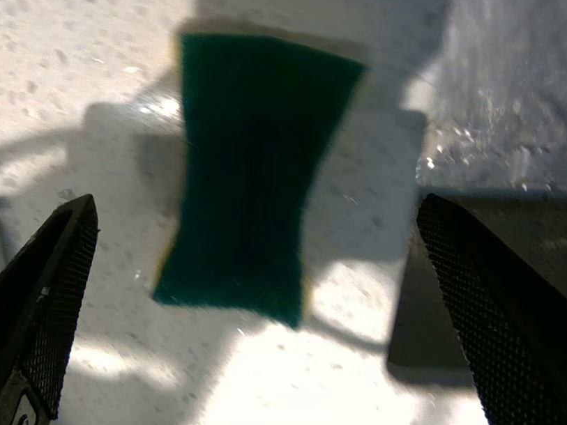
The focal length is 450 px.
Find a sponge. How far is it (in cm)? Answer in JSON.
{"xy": [228, 256], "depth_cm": 15.3}
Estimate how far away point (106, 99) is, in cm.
15.1
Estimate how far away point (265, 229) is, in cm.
15.0
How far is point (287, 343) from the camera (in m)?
0.183
